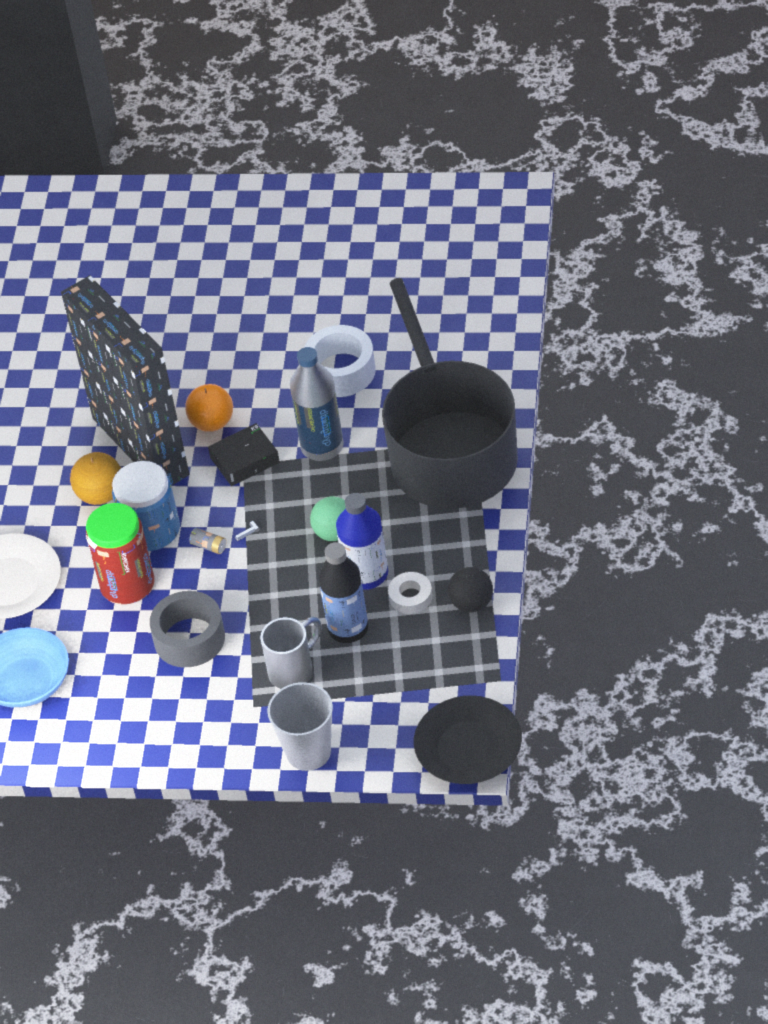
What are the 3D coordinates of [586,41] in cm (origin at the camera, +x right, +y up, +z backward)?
(40.8, 94.8, -620.8)

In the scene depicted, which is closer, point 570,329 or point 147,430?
point 147,430

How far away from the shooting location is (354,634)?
4477mm

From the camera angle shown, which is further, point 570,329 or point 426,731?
point 570,329

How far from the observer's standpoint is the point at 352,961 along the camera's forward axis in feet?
15.985

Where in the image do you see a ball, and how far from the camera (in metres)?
(327, 517), 4.568 metres

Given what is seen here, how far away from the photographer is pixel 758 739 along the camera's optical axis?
5072 mm

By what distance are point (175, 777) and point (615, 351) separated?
162.5cm

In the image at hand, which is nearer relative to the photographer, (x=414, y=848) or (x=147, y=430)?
(x=147, y=430)

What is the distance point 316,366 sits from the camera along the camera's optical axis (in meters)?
4.599

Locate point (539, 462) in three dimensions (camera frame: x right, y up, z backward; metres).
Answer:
(0.278, 0.088, -5.503)

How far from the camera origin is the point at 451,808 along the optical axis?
5042 mm

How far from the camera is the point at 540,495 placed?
5453mm

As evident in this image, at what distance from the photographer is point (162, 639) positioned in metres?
4.466

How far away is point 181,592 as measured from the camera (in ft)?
14.826

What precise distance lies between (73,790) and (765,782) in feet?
4.065

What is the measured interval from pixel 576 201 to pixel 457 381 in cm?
130.5

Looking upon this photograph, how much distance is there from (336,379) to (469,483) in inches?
12.39

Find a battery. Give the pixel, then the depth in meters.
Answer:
[207, 540], 4.610 meters
